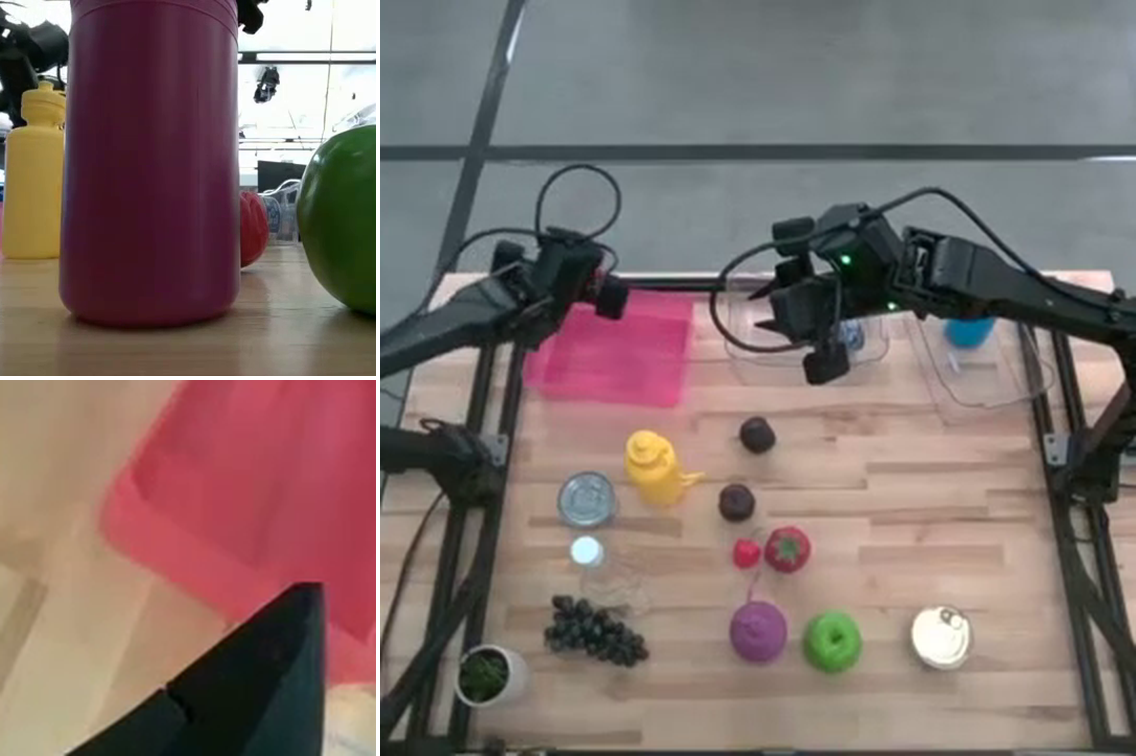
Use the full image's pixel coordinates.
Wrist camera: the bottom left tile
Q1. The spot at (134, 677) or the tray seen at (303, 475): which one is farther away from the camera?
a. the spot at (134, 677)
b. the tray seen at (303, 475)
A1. b.

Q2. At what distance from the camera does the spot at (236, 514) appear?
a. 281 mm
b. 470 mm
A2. b.

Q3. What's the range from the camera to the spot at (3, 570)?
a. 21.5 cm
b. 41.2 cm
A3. b.

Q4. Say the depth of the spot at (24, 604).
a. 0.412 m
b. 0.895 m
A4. a.

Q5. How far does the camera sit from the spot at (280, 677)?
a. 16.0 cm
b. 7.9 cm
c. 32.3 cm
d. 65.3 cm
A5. b.

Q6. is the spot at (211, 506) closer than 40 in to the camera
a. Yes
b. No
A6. a.

